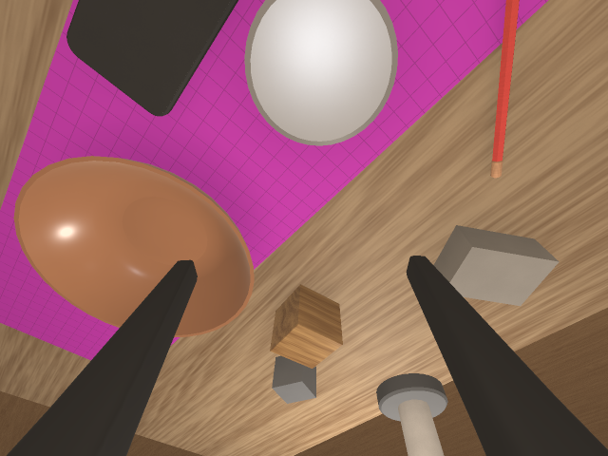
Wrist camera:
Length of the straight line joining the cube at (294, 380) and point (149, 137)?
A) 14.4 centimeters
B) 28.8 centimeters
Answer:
B)
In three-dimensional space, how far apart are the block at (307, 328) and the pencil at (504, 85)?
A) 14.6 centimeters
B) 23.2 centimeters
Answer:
B)
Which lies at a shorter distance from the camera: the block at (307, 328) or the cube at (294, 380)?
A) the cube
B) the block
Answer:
B)
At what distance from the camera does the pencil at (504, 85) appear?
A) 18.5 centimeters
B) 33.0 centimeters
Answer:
A)
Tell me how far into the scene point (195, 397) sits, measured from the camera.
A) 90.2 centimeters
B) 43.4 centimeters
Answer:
B)
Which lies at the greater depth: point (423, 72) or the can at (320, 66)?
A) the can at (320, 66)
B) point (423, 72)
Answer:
B)
